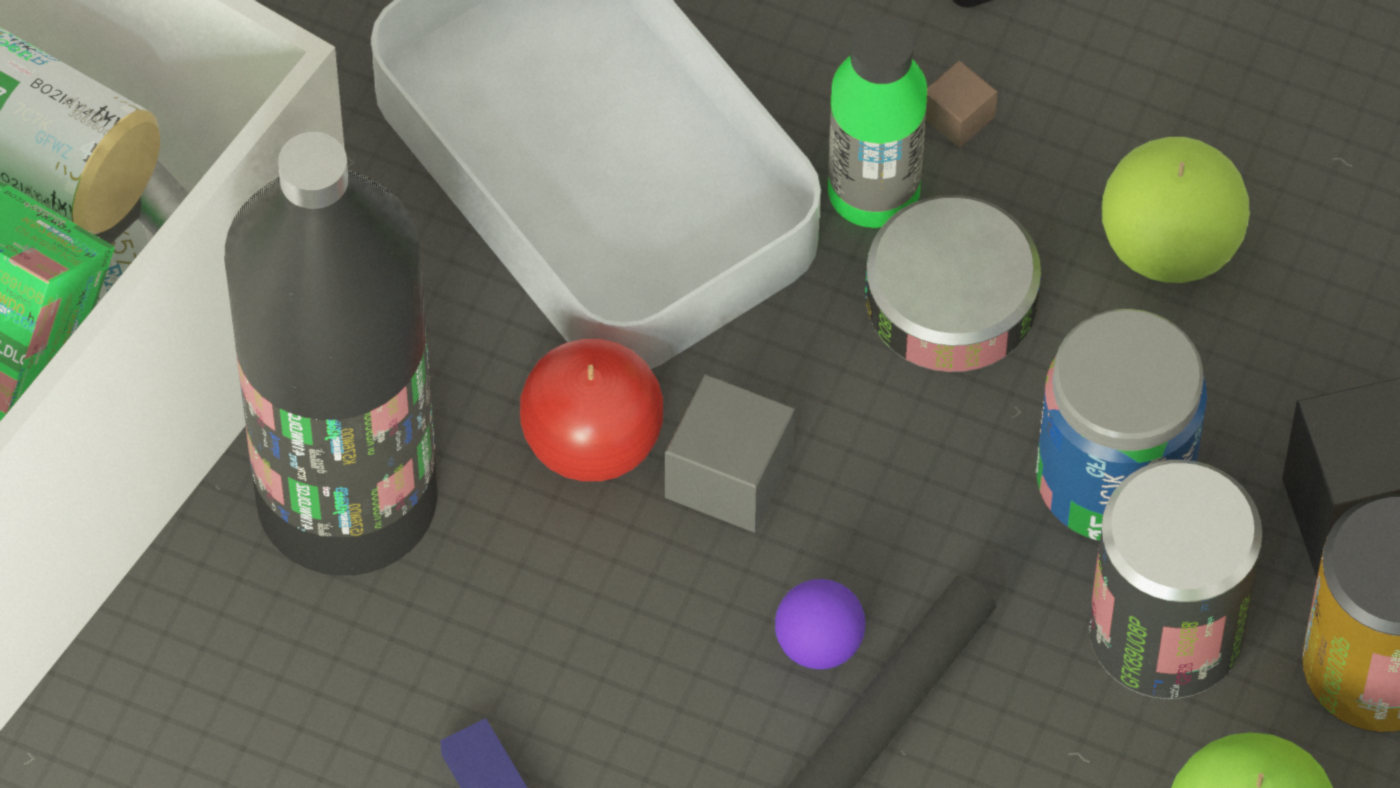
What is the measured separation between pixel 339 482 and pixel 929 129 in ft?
1.284

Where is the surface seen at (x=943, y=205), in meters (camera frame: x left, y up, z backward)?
(-0.120, 0.093, -2.928)

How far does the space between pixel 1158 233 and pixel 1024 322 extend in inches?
3.09

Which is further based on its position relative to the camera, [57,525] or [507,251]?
[507,251]

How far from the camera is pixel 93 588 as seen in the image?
9.313ft

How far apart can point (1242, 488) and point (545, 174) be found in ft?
1.365

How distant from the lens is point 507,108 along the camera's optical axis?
2992 mm

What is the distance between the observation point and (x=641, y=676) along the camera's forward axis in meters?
2.841

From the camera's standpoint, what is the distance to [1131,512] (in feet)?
9.057

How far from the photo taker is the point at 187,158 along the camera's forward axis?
9.589 ft

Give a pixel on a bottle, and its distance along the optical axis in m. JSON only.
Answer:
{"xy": [877, 125], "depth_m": 2.880}

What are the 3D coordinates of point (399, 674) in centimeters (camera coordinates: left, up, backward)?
(14.3, -13.4, -284.1)

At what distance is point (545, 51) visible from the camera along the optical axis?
3.009 metres

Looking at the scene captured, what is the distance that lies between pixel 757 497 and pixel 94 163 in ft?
1.168

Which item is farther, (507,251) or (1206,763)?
(507,251)

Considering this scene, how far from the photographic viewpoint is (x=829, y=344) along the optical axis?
293.0 centimetres

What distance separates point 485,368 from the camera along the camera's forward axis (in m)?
2.923
